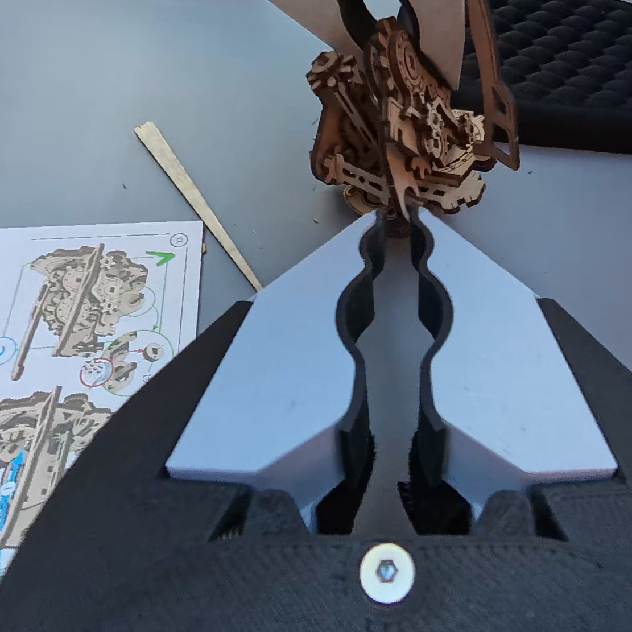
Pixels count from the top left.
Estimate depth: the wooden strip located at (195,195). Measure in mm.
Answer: 197 millimeters
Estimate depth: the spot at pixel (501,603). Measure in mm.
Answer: 49 millimeters
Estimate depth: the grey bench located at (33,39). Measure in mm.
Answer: 237 millimeters
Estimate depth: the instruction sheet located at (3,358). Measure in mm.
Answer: 174 millimeters
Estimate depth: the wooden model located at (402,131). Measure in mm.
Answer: 132 millimeters
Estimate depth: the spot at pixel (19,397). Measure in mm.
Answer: 169 millimeters
